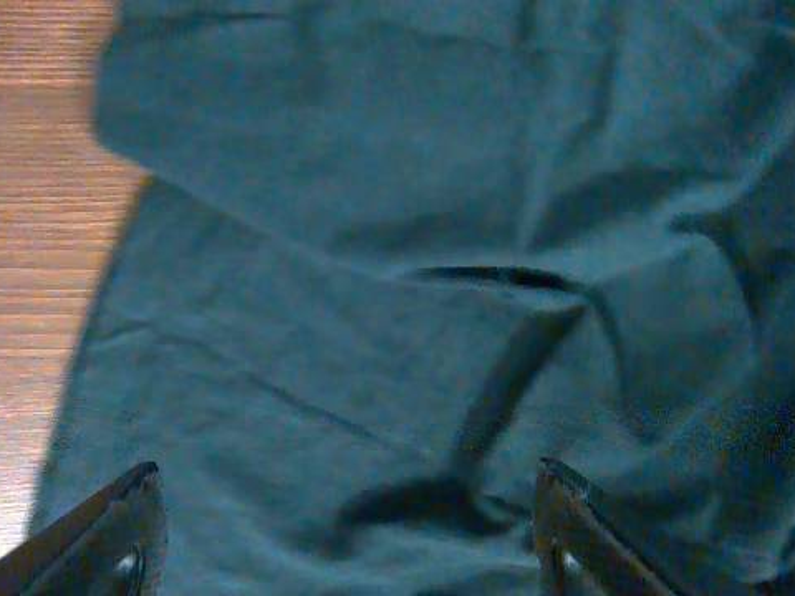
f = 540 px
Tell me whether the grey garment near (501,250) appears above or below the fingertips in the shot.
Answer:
above
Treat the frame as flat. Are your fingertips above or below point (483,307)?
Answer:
below
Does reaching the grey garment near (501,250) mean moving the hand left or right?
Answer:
right
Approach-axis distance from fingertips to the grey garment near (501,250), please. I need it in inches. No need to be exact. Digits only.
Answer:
5
